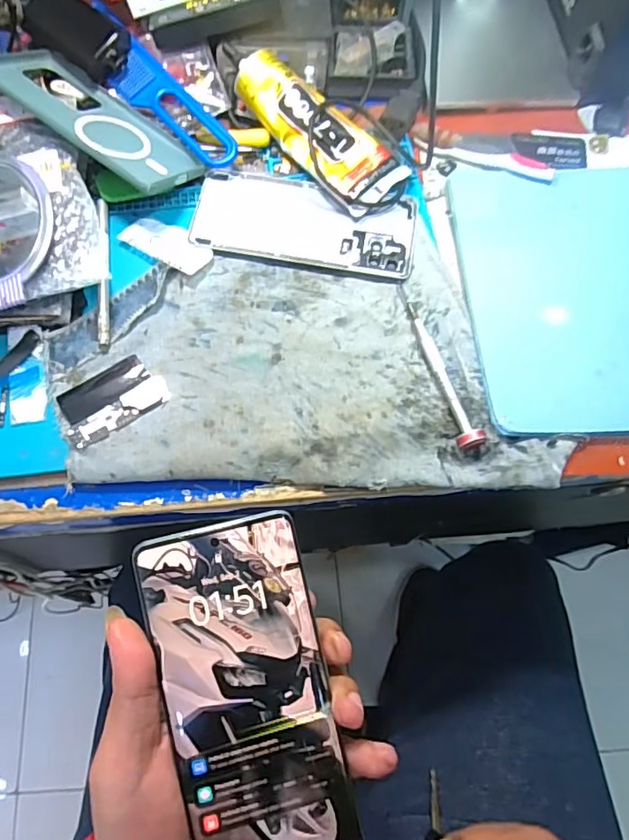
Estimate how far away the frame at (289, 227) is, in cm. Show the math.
Edges: (197, 204), (413, 240)
True size across the view ≈ 16.1 cm
Apparent size = √((413 - 197)² + (240 - 204)²) = 219 px
Focal length ≈ 540 px
Distance from the camera = focal length · true size / apparent size = 540 · 16.1 / 219 = 39.7 cm
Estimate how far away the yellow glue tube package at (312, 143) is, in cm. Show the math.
Edges: (237, 67), (397, 199)
True size across the view ≈ 15.3 cm
Apparent size = √((397 - 237)² + (199 - 67)²) = 207 px
Distance from the camera = focal length · true size / apparent size = 540 · 15.3 / 207 = 39.9 cm
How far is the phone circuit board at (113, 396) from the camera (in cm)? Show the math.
Edges: (65, 437), (165, 380)
True size across the view ≈ 7.5 cm
Apparent size = √((165 - 65)² + (437 - 380)²) = 115 px
Distance from the camera = focal length · true size / apparent size = 540 · 7.5 / 115 = 35.2 cm
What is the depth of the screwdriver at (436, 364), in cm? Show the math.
Edges: (398, 289), (479, 452)
True size across the view ≈ 11.9 cm
Apparent size = √((479 - 398)² + (452 - 289)²) = 182 px
Distance from the camera = focal length · true size / apparent size = 540 · 11.9 / 182 = 35.3 cm
